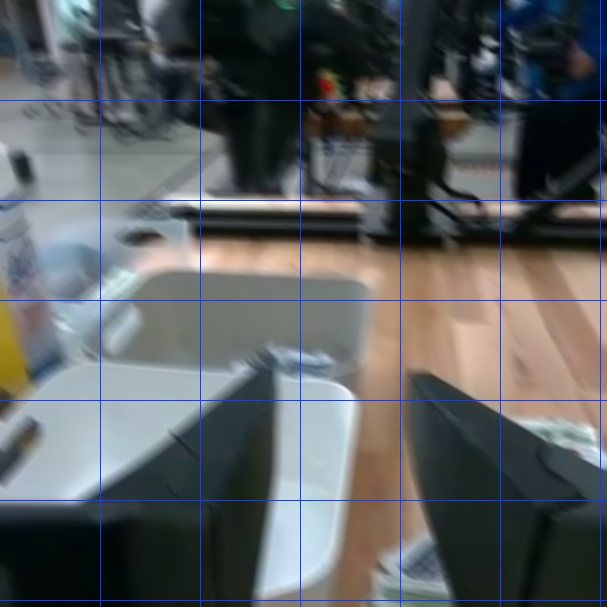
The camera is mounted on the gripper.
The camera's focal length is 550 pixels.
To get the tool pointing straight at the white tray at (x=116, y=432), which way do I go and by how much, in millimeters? 134 mm left; 146 mm down
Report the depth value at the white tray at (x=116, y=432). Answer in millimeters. 363 mm
